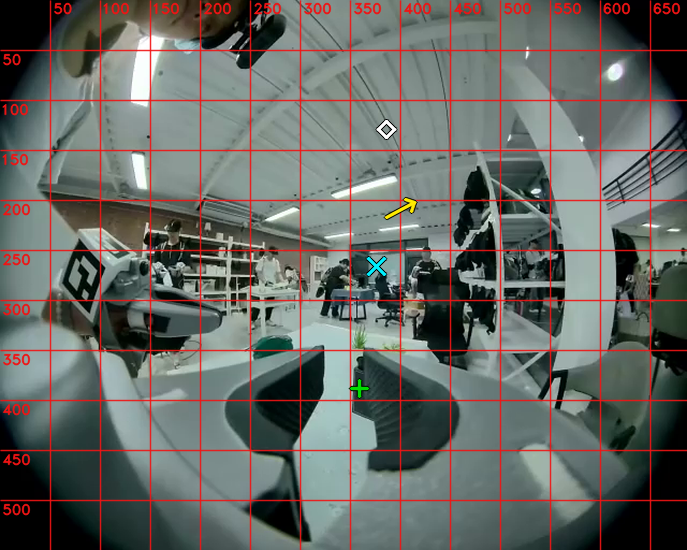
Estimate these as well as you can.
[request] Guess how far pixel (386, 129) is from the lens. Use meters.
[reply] 1.6 meters
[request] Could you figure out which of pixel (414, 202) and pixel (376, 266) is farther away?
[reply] pixel (376, 266)
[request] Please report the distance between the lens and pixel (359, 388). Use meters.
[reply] 0.3 meters
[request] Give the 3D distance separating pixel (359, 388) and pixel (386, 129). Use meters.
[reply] 2.4 meters
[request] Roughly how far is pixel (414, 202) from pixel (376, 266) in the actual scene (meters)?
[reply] 2.1 meters
